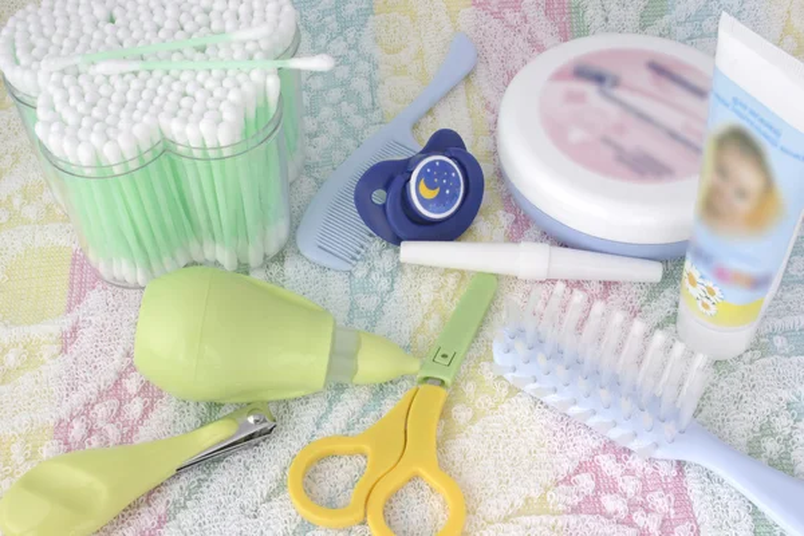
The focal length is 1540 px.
Length of the white cotton swab at (211, 64) (longest side)?
A) 79 mm B) 45 mm
Answer: A)
